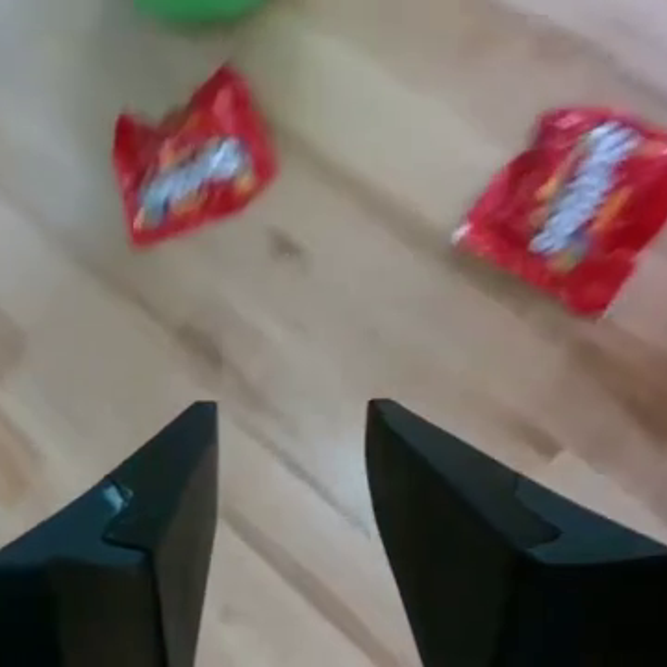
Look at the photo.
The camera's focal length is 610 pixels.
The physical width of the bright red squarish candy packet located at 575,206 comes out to 6.3 centimeters.
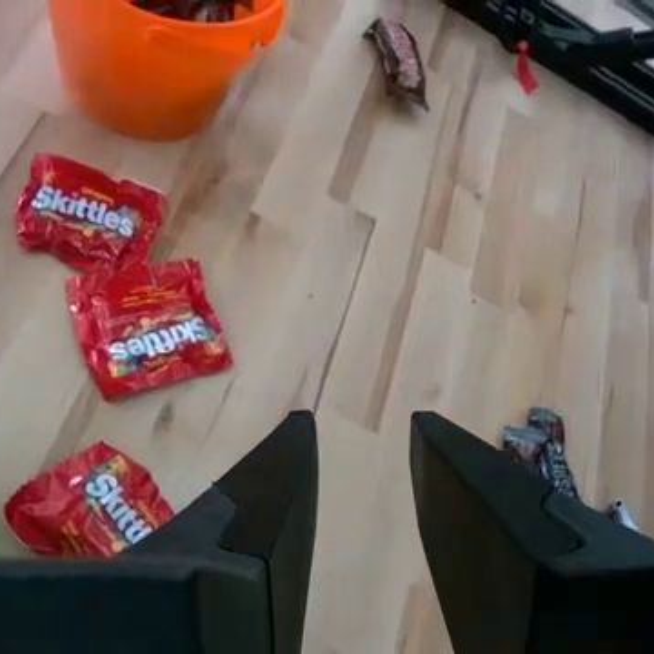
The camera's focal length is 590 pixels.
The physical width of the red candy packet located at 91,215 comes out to 7.7 centimeters.
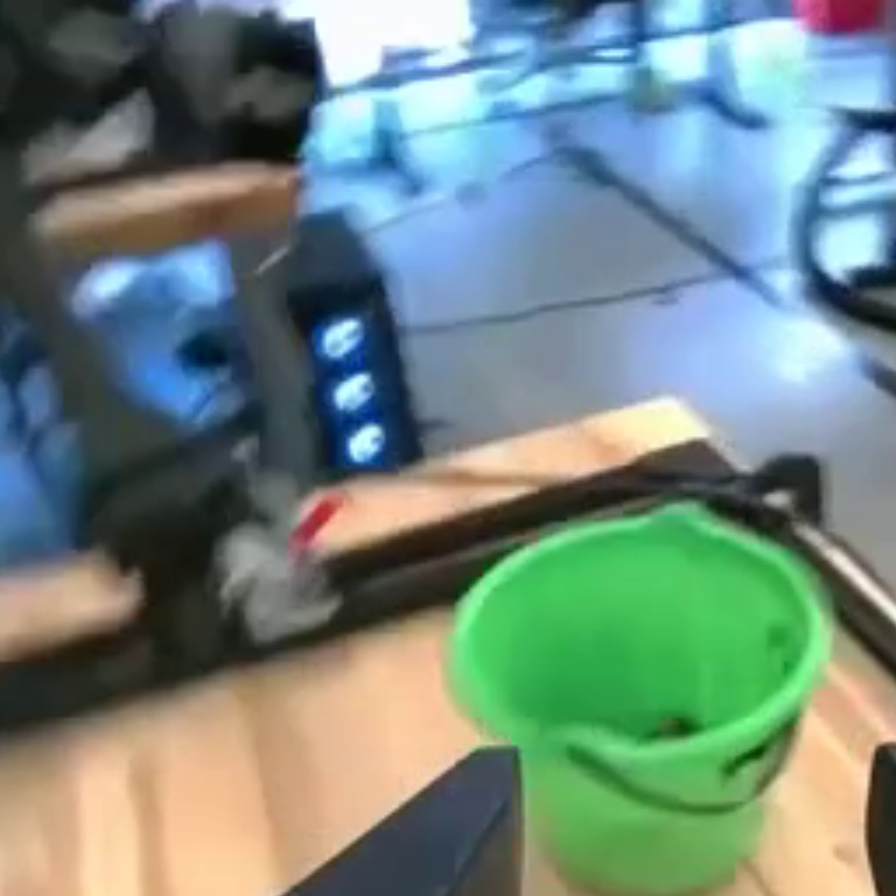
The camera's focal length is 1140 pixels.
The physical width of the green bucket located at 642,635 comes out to 15.9 centimeters.
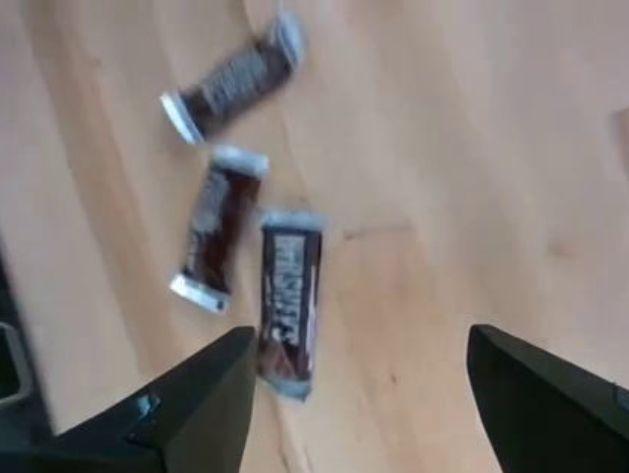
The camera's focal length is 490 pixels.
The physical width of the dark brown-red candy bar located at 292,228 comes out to 2.8 centimeters.
